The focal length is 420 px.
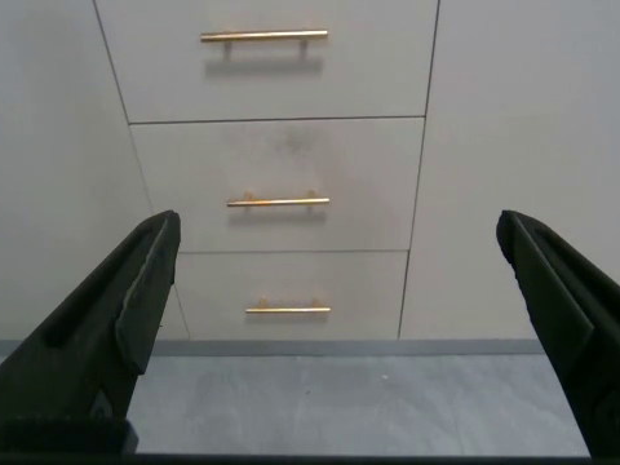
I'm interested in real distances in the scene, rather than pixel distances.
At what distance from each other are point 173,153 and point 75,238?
265 mm

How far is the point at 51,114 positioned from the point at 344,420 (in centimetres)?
71.2

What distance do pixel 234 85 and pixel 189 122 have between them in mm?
89

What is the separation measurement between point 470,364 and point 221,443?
1.721ft

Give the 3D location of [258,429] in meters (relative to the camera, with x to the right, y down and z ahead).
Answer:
(-0.096, 0.370, 0.787)

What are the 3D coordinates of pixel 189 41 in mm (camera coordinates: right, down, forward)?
(-157, -247, 544)

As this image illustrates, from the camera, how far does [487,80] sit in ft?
1.909

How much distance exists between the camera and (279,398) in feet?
2.745

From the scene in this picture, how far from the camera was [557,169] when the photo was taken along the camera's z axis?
671 mm

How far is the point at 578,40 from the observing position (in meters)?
0.554

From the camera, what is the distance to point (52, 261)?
2.550 ft

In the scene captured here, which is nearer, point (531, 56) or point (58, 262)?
point (531, 56)

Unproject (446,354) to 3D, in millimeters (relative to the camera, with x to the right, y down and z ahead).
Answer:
(296, 266, 913)

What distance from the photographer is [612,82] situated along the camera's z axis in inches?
23.18

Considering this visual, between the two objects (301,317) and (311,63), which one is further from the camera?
(301,317)

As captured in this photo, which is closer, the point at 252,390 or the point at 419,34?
the point at 419,34

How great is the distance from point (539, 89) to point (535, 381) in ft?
1.892

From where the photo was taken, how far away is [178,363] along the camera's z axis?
0.913m

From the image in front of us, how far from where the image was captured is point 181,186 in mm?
673

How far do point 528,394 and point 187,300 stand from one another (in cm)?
69.4

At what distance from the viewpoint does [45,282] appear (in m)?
0.811
